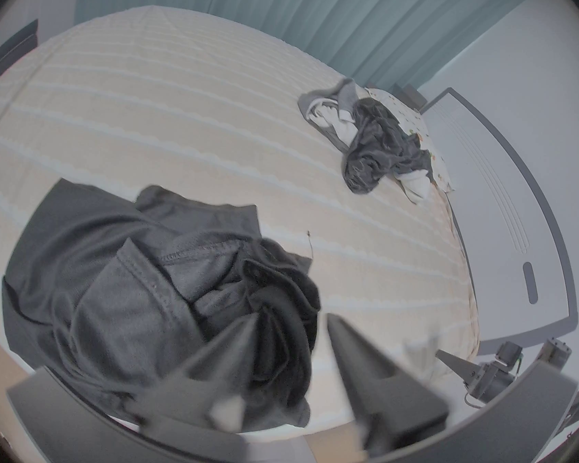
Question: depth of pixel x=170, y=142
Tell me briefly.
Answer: Looks like 19.2 centimeters.

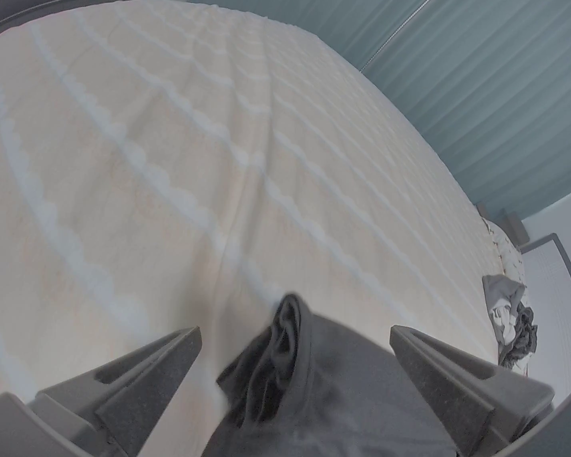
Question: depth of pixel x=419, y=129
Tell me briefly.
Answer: Looks like 117.2 centimeters.

